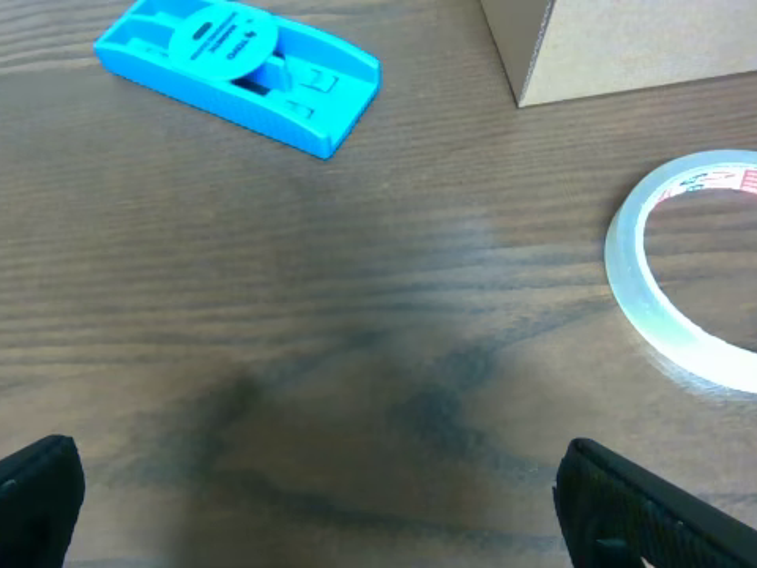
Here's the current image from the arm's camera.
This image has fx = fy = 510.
<question>Locate the blue case at 227,57 first; is the box at 585,48 on its left or right side in the image?
[A] left
[B] right</question>
<answer>[B]</answer>
<question>Which vertical direction in the frame moves the gripper toward the blue case at 227,57?
[A] down
[B] up</question>
<answer>[B]</answer>
<question>fingertips past the blue case at 227,57 after moving the gripper 40 centimeters forward?
[A] No
[B] Yes</question>
<answer>[B]</answer>
